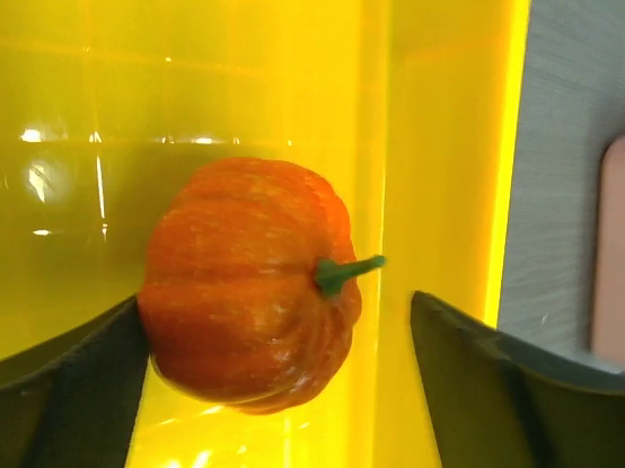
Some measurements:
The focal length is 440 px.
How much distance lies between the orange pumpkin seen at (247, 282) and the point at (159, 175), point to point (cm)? 6.8
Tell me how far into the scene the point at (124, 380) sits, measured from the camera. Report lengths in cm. 11.7
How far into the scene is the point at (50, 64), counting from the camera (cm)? 13.3
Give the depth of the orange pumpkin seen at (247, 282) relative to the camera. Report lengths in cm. 11.4
